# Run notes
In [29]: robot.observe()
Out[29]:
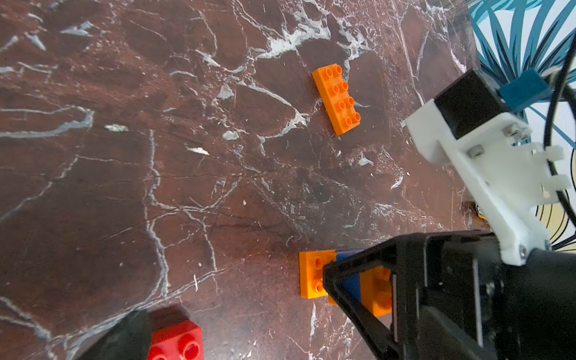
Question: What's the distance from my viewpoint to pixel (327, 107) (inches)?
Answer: Approximately 10.7 inches.

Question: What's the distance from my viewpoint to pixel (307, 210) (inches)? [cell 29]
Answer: Approximately 9.4 inches.

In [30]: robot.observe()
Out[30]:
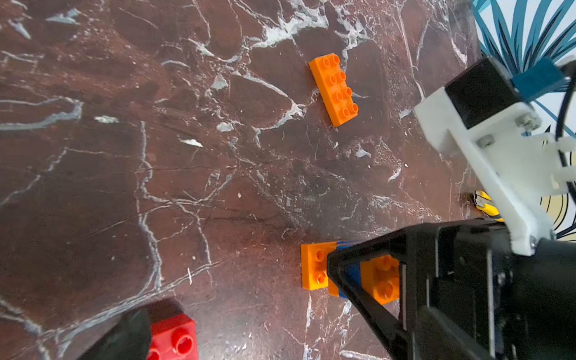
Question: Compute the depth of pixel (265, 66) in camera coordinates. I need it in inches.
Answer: Approximately 9.1 inches.

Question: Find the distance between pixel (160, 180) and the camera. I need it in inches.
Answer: Approximately 6.6 inches.

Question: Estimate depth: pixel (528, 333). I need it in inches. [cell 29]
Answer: Approximately 4.5 inches.

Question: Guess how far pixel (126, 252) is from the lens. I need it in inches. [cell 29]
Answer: Approximately 6.1 inches.

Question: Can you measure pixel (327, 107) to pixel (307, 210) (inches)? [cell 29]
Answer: Approximately 3.9 inches.

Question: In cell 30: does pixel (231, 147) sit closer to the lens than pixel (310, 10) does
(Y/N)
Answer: Y.

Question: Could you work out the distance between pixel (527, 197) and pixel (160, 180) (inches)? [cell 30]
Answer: Approximately 7.9 inches.

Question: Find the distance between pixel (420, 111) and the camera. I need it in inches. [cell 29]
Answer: Approximately 6.4 inches.

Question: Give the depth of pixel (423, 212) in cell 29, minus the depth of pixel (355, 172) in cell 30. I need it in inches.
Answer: 2.9 inches.

